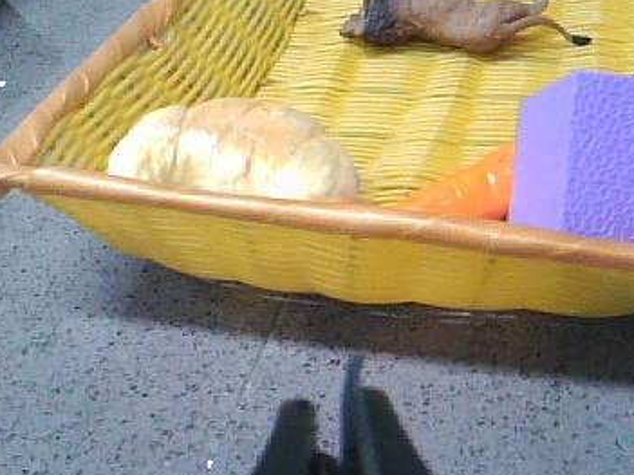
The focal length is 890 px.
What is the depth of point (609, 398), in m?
0.311
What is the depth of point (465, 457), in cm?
29.4
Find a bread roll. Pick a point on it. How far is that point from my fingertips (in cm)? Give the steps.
Where the fingertips would meet: at (342, 465), depth ≈ 11.7 cm
Bread roll: at (223, 143), depth ≈ 33.9 cm
Forward = object depth - fingertip depth = 33.9 - 11.7 = 22.2 cm
Right of the fingertips ≈ -4.0 cm
Down from the fingertips ≈ -6.2 cm
Straight-line distance = √(forward² + right² + down²) = √(22.2² + (-4.0)² + (-6.2)²) = 23.4 cm
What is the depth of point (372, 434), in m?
0.099
